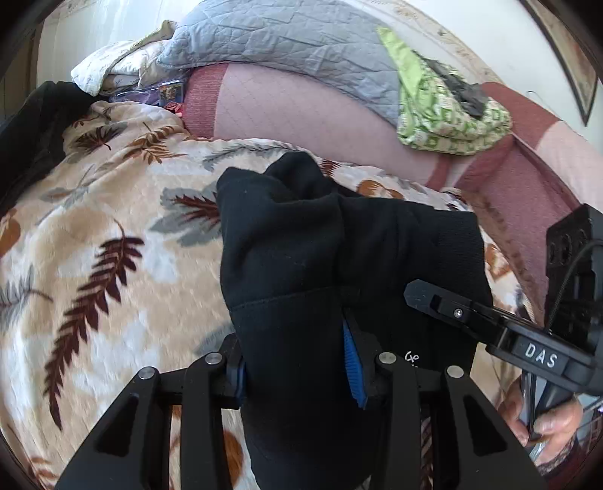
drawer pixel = No drawer in view
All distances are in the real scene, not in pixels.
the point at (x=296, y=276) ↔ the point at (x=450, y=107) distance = 56.6 centimeters
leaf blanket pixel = (x=113, y=245)
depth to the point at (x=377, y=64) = 37.7 centimeters
